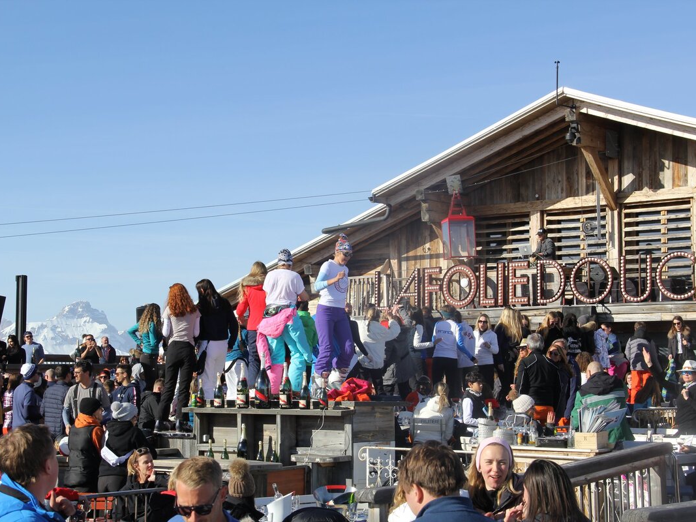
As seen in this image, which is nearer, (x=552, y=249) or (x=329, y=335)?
(x=329, y=335)

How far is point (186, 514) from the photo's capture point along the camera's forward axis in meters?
4.32

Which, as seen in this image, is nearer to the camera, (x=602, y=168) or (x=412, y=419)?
(x=412, y=419)

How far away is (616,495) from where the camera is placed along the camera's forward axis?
7423mm

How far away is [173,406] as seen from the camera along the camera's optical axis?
1243 centimetres

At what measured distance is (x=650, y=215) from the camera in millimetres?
19281

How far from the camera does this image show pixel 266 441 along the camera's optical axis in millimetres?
11662

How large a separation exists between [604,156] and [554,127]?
118cm

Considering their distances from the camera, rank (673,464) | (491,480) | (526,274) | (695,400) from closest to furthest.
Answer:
(491,480), (673,464), (695,400), (526,274)

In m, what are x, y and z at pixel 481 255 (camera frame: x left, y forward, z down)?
(-2.98, 21.16, -0.12)

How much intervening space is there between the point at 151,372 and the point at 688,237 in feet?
35.8

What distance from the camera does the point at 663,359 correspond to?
1859 cm

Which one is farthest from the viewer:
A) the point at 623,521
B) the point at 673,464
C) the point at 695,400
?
the point at 695,400

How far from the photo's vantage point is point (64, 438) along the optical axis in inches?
437

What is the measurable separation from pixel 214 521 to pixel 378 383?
35.7 ft

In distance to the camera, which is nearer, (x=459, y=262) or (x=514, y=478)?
(x=514, y=478)

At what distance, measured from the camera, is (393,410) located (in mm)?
11318

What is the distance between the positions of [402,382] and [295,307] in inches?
155

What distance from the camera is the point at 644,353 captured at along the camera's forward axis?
50.8ft

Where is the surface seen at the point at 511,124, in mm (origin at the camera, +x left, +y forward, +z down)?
(-3322, 19264, -2770)

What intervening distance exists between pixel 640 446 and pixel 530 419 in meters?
3.27

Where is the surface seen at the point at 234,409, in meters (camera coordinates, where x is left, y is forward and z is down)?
(1.41, 11.77, 1.84)

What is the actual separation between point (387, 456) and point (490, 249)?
1103 cm
